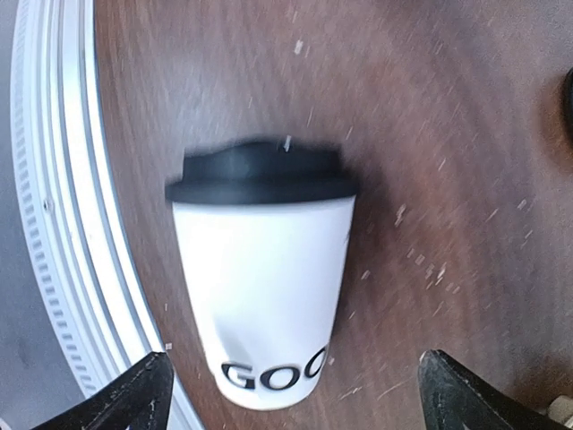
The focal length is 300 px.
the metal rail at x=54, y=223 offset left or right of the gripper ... left: 0.205 meters
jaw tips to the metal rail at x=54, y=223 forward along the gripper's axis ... 0.121 meters
